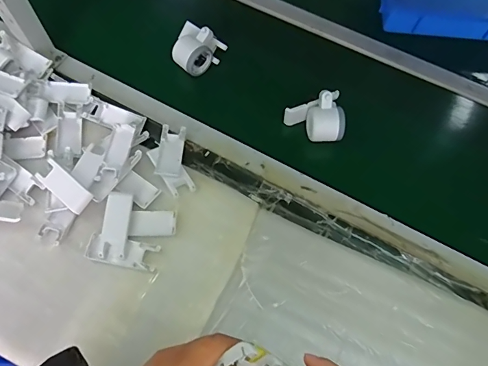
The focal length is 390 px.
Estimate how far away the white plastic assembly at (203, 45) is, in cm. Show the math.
Edges: (209, 29), (185, 71)
True size: about 9.1 cm
Apparent size = sqrt((209 - 185)^2 + (71 - 29)^2) = 48 px
Distance from the camera = focal length * true size / apparent size = 390 * 9.1 / 48 = 73.9 cm
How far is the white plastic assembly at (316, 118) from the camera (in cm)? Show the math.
Edges: (283, 116), (345, 116)
True size: about 10.5 cm
Apparent size = 345 - 283 = 62 px
Distance from the camera = focal length * true size / apparent size = 390 * 10.5 / 62 = 66.0 cm
